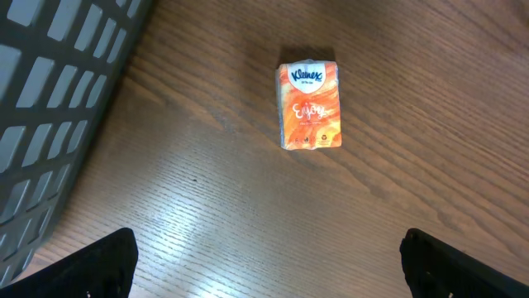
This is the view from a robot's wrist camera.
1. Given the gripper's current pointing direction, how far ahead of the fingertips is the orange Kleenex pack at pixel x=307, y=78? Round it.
0.16 m
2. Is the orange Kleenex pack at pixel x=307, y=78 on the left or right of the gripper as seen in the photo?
right
